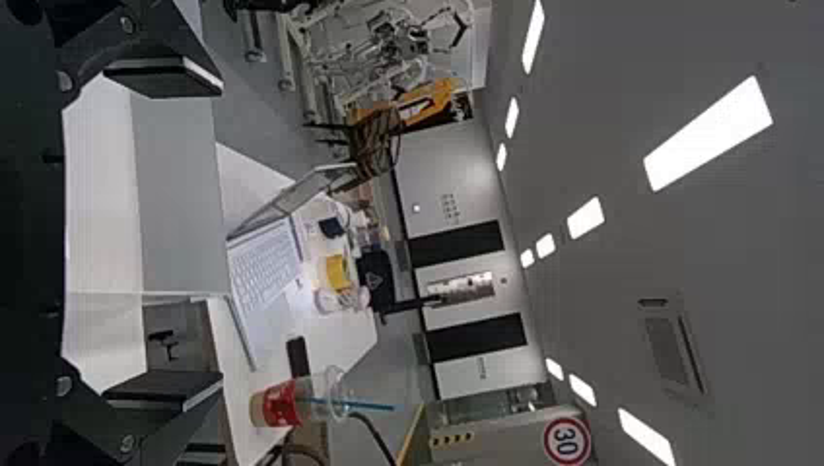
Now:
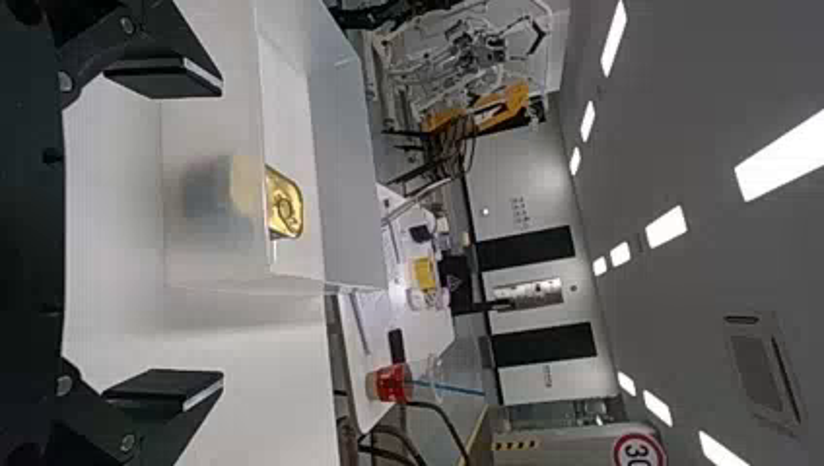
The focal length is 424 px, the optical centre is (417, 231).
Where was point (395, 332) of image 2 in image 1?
[295, 342]
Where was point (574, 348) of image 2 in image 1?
[505, 339]
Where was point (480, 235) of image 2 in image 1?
[413, 232]
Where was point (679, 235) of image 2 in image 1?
[597, 226]
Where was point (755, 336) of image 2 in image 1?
[664, 317]
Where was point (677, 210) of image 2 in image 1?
[594, 202]
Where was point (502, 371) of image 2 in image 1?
[438, 367]
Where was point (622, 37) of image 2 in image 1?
[541, 37]
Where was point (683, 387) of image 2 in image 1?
[604, 369]
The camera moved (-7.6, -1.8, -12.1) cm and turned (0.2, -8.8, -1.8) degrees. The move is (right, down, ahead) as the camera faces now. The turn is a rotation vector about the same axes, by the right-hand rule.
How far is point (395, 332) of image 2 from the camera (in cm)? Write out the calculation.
Same point in image 1: (295, 342)
Lens distortion: small
Corrected for the turn = (295, 342) rotated by (-0.2, 8.8, 1.8) degrees = (360, 337)
Parallax in x = 360 − 395 = -35 px
Pixels from centre = 360 − 417 = -57 px
Depth = (focal length × move right − pixels from centre × move ahead) / parallax = (424 × (-7.6) − (-57) × (-12.1)) / (-35) = (-3222.4 − 689.7) / (-35) = -3912.1 / (-35) = 111.8 cm
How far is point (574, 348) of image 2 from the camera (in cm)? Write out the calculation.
Same point in image 1: (505, 339)
Lens distortion: small
Corrected for the turn = (505, 339) rotated by (-0.2, 8.8, 1.8) degrees = (572, 349)
Parallax in x = 572 − 574 = -2 px, too small to triangulate
Estimated depth ≈ 749.4 cm
